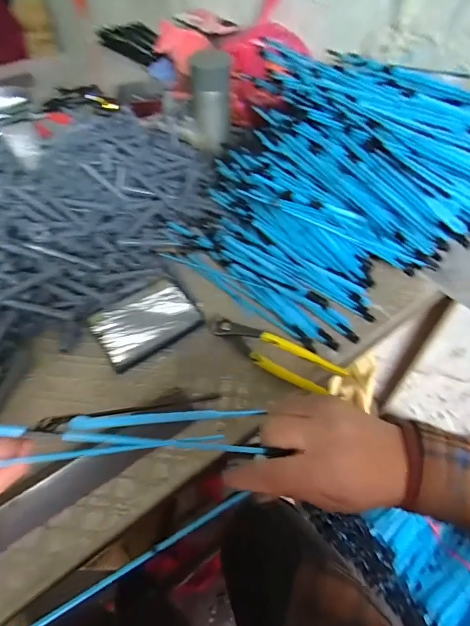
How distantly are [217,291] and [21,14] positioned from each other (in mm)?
2091

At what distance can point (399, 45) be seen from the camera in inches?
23.16

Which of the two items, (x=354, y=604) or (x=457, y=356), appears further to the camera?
(x=457, y=356)

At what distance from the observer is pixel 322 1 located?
2.186 ft

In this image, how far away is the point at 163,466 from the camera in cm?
38.3

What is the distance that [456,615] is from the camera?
807 mm

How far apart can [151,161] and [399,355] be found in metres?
0.709

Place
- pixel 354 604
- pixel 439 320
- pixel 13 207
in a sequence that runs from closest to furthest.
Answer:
pixel 354 604
pixel 13 207
pixel 439 320

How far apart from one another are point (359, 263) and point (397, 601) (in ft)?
2.724

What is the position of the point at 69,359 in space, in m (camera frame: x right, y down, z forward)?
(-0.199, 0.056, 0.454)

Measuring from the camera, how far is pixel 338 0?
25.36 inches

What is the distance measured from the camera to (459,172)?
0.430 meters

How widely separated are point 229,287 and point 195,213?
167 mm

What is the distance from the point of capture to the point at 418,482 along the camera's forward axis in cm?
26.3

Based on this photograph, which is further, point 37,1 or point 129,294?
point 37,1

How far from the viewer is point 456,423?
88.5cm

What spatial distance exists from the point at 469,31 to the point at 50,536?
77.7 centimetres

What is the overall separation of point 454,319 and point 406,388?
289 mm

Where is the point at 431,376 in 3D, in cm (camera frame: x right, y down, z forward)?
(45.9, 14.9, 88.2)

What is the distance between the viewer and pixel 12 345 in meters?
0.471

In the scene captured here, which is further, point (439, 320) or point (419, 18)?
point (439, 320)

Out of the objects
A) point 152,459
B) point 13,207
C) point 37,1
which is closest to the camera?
point 152,459

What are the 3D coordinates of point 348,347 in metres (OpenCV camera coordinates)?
(0.138, 0.042, 0.458)
